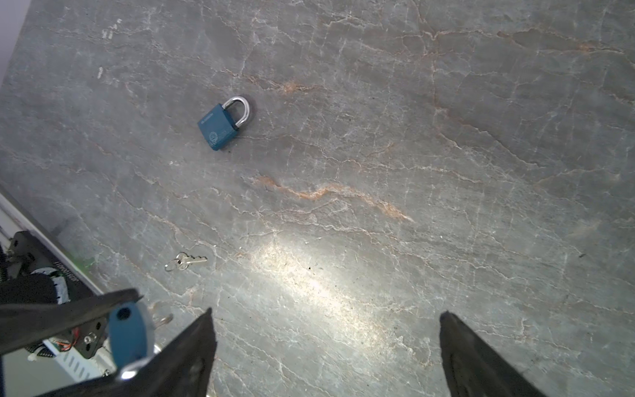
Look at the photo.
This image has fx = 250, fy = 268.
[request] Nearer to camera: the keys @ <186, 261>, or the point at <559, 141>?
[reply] the point at <559, 141>
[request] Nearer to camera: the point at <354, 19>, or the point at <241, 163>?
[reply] the point at <354, 19>
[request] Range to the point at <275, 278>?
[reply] 285 millimetres
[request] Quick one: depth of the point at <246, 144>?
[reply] 285 millimetres
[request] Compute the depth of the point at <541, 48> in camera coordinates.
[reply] 206 millimetres
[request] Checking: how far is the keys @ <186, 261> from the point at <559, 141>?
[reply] 408 millimetres
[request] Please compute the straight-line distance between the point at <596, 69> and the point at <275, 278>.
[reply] 353 millimetres
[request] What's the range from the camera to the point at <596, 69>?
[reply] 196 millimetres
